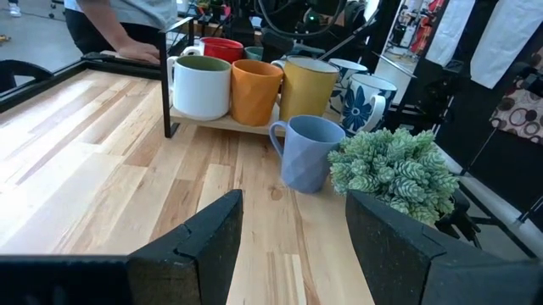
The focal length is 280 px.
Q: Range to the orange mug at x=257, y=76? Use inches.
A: Approximately 17.4 inches
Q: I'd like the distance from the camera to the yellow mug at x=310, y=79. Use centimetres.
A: Approximately 45.0 centimetres
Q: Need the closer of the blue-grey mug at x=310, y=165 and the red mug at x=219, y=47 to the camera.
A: The blue-grey mug
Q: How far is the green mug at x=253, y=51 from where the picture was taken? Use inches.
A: Approximately 25.3 inches
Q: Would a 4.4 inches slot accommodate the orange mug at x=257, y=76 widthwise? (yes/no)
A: Yes
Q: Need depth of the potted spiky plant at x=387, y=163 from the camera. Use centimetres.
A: Approximately 33.3 centimetres
